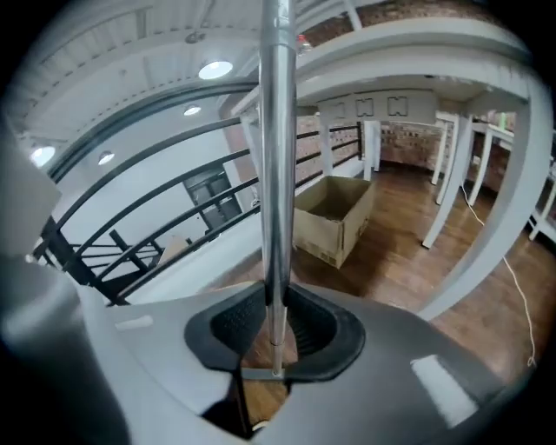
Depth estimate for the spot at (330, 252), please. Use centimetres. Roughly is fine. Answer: The spot at (330, 252) appears at a camera distance of 54 cm.
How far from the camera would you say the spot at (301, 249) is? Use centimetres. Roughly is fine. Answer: The range from the camera to the spot at (301, 249) is 70 cm.
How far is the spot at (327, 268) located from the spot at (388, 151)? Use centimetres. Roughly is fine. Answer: Going straight from the spot at (327, 268) to the spot at (388, 151) covers 178 cm.
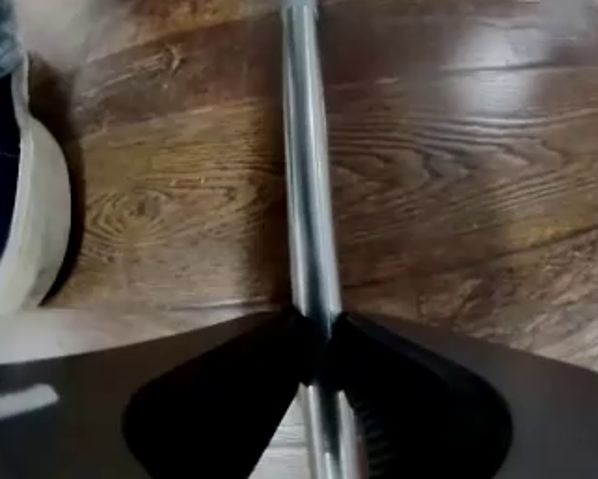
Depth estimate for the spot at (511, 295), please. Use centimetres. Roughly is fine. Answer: The spot at (511, 295) appears at a camera distance of 9 cm.
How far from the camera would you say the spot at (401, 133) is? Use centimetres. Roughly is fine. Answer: The range from the camera to the spot at (401, 133) is 9 cm.
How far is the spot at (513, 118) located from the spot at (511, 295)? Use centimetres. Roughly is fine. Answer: Going straight from the spot at (513, 118) to the spot at (511, 295) covers 7 cm.
